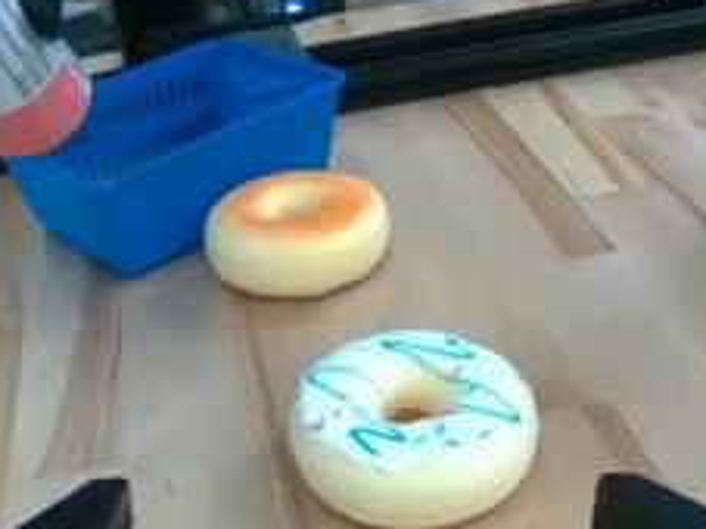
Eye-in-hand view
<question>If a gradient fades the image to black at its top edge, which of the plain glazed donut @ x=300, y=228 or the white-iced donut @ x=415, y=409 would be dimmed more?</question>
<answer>the plain glazed donut</answer>
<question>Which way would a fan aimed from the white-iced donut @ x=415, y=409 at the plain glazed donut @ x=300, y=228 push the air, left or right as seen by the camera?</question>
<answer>left</answer>
